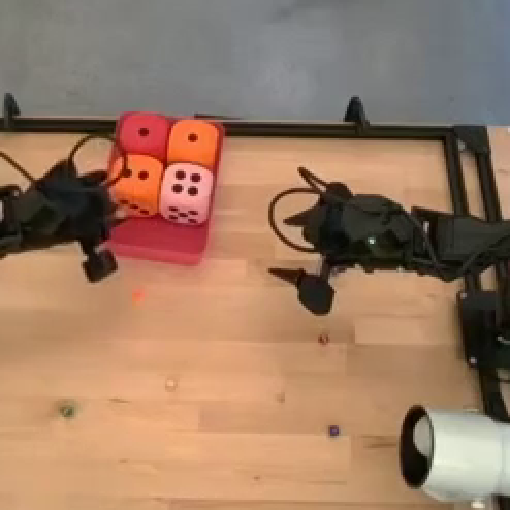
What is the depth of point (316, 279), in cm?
88.7
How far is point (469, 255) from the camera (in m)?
0.782
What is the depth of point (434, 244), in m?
0.813
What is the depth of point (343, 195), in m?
0.935
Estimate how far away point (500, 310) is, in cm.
92.0
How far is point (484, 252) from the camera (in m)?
0.781
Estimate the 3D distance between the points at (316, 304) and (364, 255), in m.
0.091
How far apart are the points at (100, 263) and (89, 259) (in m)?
0.022
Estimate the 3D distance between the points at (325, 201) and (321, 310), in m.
0.161
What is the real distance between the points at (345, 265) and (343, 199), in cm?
9.8
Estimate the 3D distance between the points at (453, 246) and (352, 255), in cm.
13.0
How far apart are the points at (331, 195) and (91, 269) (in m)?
0.360
